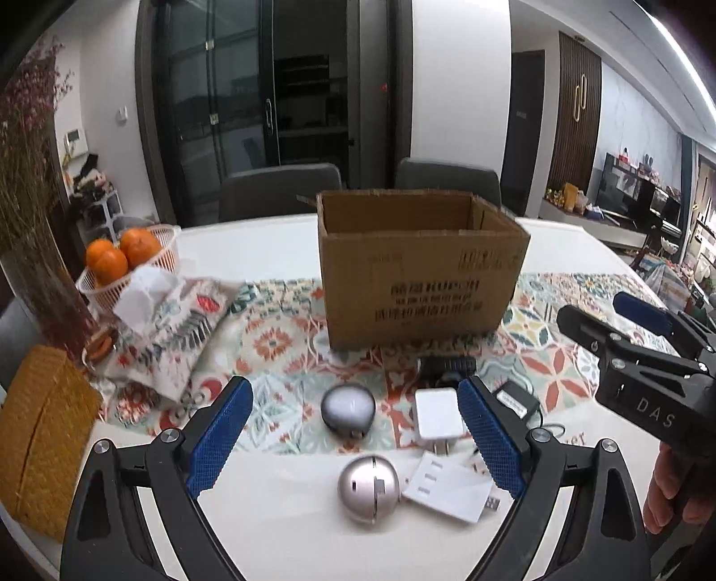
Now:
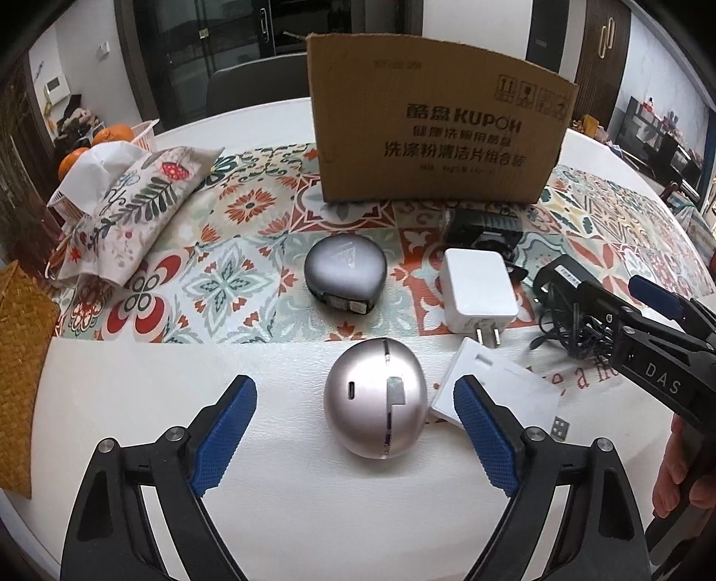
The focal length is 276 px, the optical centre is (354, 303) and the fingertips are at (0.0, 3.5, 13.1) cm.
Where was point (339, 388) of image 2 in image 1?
[346, 485]
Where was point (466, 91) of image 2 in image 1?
[435, 268]
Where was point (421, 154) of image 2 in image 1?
[401, 316]
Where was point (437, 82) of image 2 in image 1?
[414, 268]
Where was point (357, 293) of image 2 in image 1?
[356, 426]
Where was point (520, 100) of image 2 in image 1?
[478, 264]
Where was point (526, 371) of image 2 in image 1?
[467, 470]
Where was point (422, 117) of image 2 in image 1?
[402, 292]
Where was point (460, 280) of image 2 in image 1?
[423, 413]
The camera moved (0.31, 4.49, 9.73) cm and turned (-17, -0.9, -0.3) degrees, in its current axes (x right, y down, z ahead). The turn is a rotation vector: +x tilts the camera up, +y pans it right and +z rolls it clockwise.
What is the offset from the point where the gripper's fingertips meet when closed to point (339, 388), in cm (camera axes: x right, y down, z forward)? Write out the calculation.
In image 1: (346, 485)
Lens distortion: too large to triangulate
Estimated depth ≈ 12.4 cm
Right of the camera = (x − centre x) × depth ÷ focal length = (339 − 354) × 12.4 ÷ 276 = -0.7 cm
Down from the camera = (y − centre y) × depth ÷ focal length = (388 − 303) × 12.4 ÷ 276 = 3.8 cm
Offset = (right, down, depth) − fingertips = (-0.7, 3.8, 12.4) − (0.0, 3.5, 13.1) = (-0.7, 0.3, -0.7) cm
If I closed now, would that point be between the fingertips? yes
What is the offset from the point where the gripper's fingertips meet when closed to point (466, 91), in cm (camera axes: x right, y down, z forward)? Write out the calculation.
In image 1: (435, 268)
Lens distortion: too large to triangulate
Estimated depth ≈ 14.2 cm
Right of the camera ≈ 8.0 cm
Down from the camera ≈ -15.3 cm
Offset = (right, down, depth) − fingertips = (8.0, -15.3, 14.2) − (0.0, 3.5, 13.1) = (8.0, -18.8, 1.1) cm
If I closed now, would that point be between the fingertips? no
